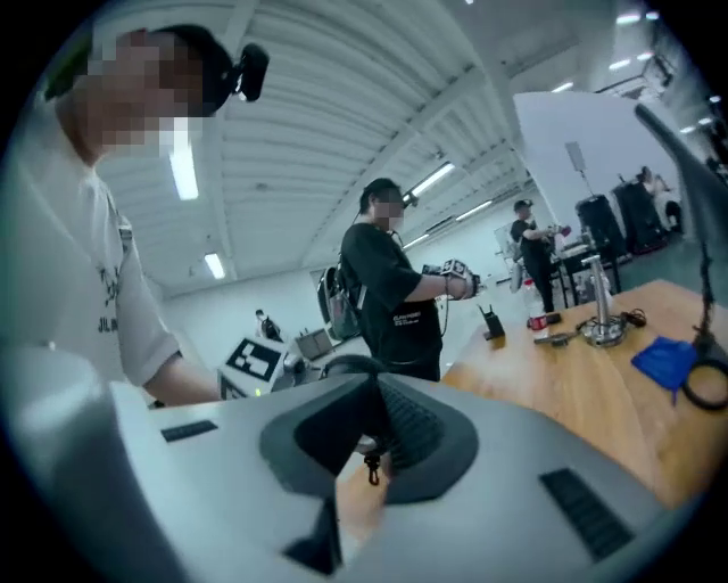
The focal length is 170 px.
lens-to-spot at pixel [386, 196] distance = 0.767 meters
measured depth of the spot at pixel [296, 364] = 0.190 meters
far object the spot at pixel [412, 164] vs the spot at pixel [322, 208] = The spot at pixel [322, 208]
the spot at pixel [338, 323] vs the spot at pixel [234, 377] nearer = The spot at pixel [234, 377]
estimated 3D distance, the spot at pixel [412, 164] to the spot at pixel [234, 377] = 3.188 meters
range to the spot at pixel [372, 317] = 0.703 meters
